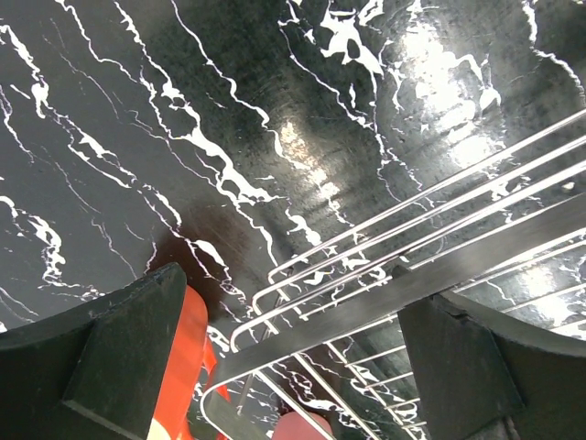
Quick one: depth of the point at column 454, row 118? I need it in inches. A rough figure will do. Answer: 7
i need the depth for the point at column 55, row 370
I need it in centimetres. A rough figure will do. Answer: 7
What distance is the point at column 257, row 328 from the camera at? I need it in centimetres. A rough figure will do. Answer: 29
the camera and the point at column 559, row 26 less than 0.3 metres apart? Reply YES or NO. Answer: YES
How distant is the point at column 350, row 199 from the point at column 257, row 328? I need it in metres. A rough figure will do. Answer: 0.14
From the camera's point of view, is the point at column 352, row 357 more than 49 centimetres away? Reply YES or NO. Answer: NO
